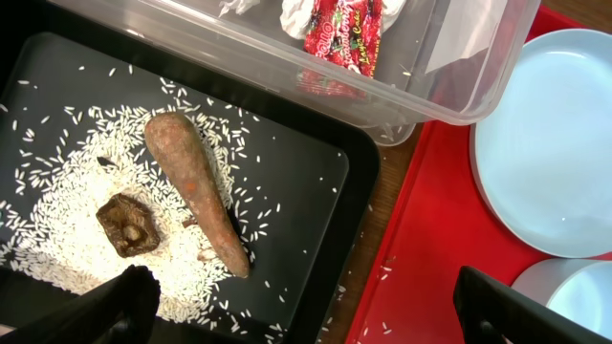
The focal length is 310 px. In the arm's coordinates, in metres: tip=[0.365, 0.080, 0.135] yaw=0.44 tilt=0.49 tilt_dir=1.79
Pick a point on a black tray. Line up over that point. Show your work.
Black tray: pixel (306, 182)
Going straight down, the gripper lands at: (282, 220)
Offset right in the image ≈ 0.019 m
Offset up in the image ≈ 0.030 m
Image right, in the arm's axes = (cos(yaw), sin(yaw)) = (cos(0.44), sin(0.44)) = (0.905, 0.426)
Image up, in the arm's axes = (-sin(yaw), cos(yaw)) = (-0.426, 0.905)
Move = offset right × image right + offset up × image up = 0.019 × (0.905, 0.426) + 0.030 × (-0.426, 0.905) = (0.004, 0.035) m
Target = tip + move = (0.365, 0.080) + (0.004, 0.035) = (0.369, 0.115) m
Length of the move = √(0.004² + 0.035²) = 0.035 m
Lined up before the move (within 0.02 m)? 0.035 ≥ 0.02, so no
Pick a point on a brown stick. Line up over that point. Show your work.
Brown stick: pixel (196, 191)
Going straight down, the gripper lands at: (282, 220)
Offset right in the image ≈ -0.058 m
Offset up in the image ≈ 0.023 m
Image right, in the arm's axes = (cos(yaw), sin(yaw)) = (cos(0.44), sin(0.44)) = (0.905, 0.426)
Image up, in the arm's axes = (-sin(yaw), cos(yaw)) = (-0.426, 0.905)
Move = offset right × image right + offset up × image up = -0.058 × (0.905, 0.426) + 0.023 × (-0.426, 0.905) = (-0.062, -0.004) m
Target = tip + move = (0.365, 0.080) + (-0.062, -0.004) = (0.303, 0.076) m
Length of the move = √((-0.062)² + (-0.004)²) = 0.062 m
Lined up before the move (within 0.02 m)? 0.062 ≥ 0.02, so no
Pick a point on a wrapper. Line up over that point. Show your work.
Wrapper: pixel (345, 28)
Going straight down, the gripper lands at: (282, 220)
Offset right in the image ≈ 0.041 m
Offset up in the image ≈ 0.138 m
Image right, in the arm's axes = (cos(yaw), sin(yaw)) = (cos(0.44), sin(0.44)) = (0.905, 0.426)
Image up, in the arm's axes = (-sin(yaw), cos(yaw)) = (-0.426, 0.905)
Move = offset right × image right + offset up × image up = 0.041 × (0.905, 0.426) + 0.138 × (-0.426, 0.905) = (-0.022, 0.142) m
Target = tip + move = (0.365, 0.080) + (-0.022, 0.142) = (0.343, 0.222) m
Length of the move = √((-0.022)² + 0.142²) = 0.144 m
Lined up before the move (within 0.02 m)? 0.144 ≥ 0.02, so no
